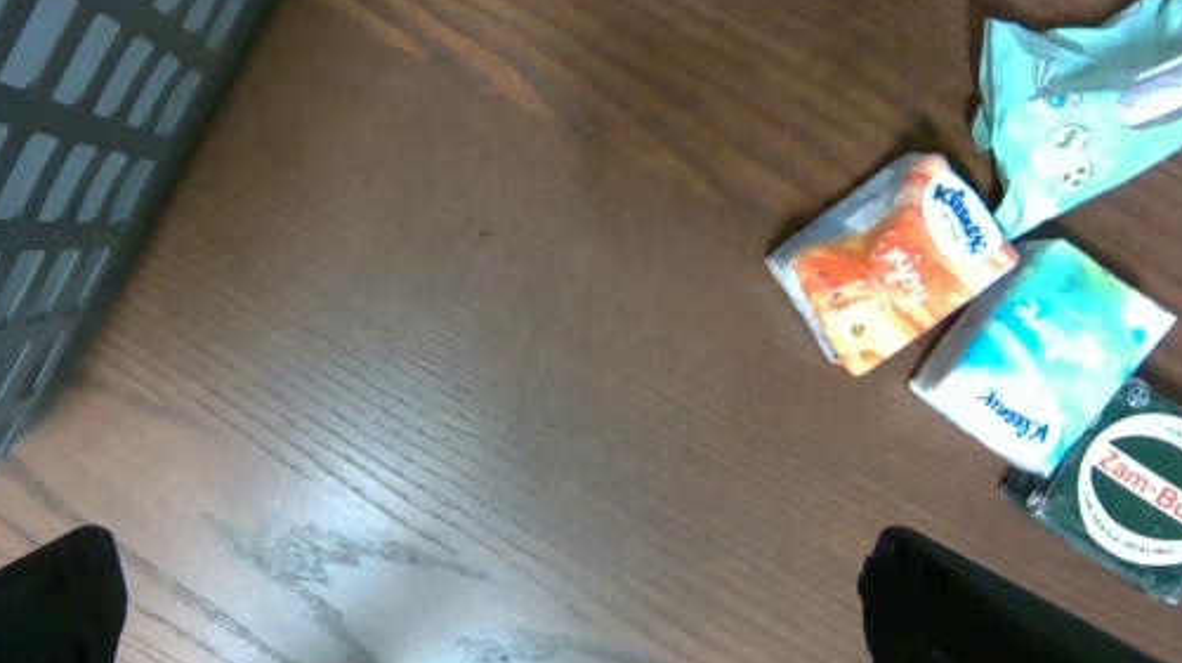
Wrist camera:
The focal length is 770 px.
**Question:** Facing the camera, which way do I nudge the green pouch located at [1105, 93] so it gets nearer the orange pack, my left or right?
[A] right
[B] left
**Answer:** A

**Question:** Mirror the photo across its vertical centre line. From the orange pack, which way is the green pouch now, left or right?
[A] left
[B] right
**Answer:** A

**Question:** If pixels are streamed from the bottom row upward, does the orange pack arrive before the green pouch?
[A] no
[B] yes
**Answer:** B

